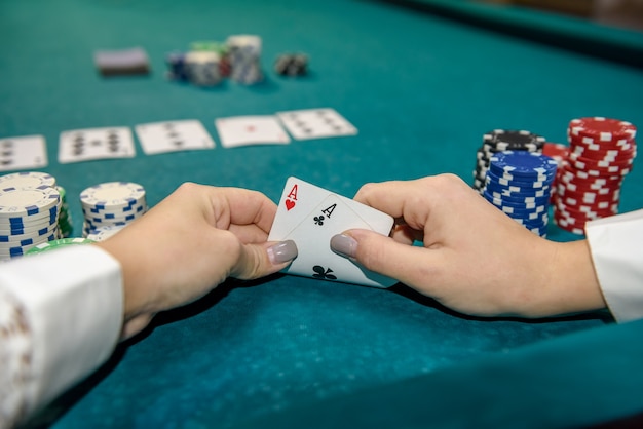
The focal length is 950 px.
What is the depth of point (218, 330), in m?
0.49
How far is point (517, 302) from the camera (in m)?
0.49
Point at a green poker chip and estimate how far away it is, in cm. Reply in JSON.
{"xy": [59, 244], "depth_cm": 52.8}
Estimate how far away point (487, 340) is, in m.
0.49
